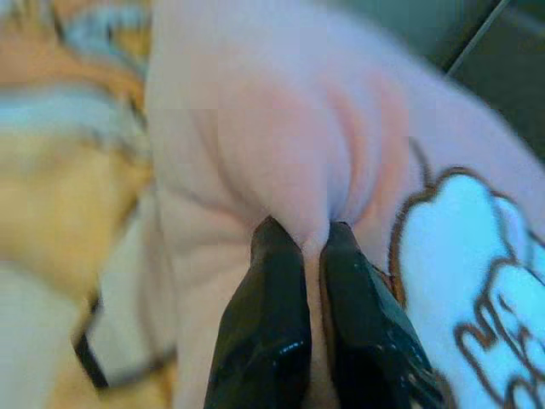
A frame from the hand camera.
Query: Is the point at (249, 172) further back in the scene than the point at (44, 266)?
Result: Nope.
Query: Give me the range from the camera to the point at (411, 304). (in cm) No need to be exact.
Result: 10 centimeters.
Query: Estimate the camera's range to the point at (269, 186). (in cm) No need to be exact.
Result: 9 centimeters.
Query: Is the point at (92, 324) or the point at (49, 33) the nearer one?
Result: The point at (92, 324).
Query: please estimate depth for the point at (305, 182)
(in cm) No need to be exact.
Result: 9 centimeters.
